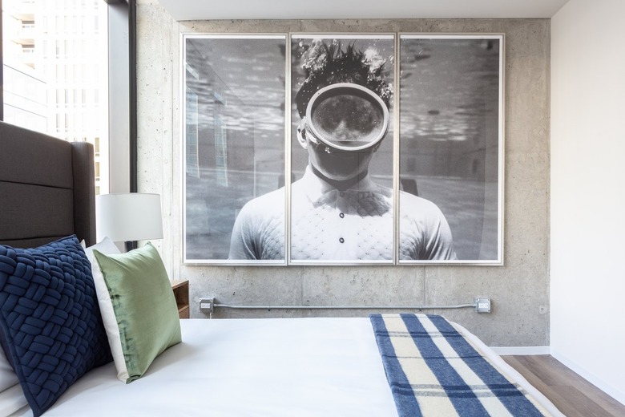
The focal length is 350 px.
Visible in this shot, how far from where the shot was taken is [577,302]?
254 cm

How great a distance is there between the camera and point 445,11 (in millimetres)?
2711

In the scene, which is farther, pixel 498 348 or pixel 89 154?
pixel 498 348

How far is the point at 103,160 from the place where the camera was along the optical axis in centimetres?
267

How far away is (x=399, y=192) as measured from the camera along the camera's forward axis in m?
2.80

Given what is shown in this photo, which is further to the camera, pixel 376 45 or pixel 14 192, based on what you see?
pixel 376 45

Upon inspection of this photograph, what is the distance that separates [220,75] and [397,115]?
4.67 ft

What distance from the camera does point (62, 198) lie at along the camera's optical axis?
5.63ft

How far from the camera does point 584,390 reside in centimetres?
230

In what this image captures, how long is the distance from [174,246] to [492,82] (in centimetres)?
284

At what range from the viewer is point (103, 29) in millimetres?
2703

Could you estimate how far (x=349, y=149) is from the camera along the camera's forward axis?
277 cm

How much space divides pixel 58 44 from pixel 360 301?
2700mm

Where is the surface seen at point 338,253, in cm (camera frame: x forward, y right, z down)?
(279, 20, 35)

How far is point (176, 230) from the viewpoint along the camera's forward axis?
9.38 feet

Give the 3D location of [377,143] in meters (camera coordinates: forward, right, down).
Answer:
(2.78, 0.51, -0.51)

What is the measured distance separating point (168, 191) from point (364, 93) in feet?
5.73

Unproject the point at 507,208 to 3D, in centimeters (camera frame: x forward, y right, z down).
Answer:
(284, 156, 0)

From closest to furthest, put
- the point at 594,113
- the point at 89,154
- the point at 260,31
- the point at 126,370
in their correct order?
the point at 126,370 → the point at 89,154 → the point at 594,113 → the point at 260,31

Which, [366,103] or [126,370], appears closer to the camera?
[126,370]

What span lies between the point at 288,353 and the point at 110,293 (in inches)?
26.8

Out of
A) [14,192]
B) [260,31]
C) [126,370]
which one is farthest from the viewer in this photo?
[260,31]

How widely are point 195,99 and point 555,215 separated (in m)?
2.97
